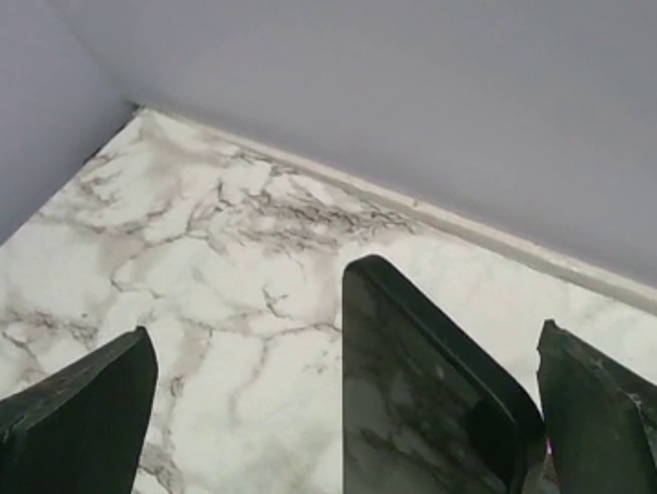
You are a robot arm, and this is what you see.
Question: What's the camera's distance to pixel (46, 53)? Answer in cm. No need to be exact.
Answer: Depth: 60 cm.

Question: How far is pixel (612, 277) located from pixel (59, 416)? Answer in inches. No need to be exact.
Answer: Approximately 11 in.

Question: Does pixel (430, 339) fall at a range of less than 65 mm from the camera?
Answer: No.

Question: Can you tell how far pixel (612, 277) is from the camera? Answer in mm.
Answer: The depth is 339 mm.

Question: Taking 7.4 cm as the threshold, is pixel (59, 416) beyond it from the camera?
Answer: Yes.

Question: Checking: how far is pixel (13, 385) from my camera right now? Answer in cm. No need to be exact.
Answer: 47 cm, roughly.

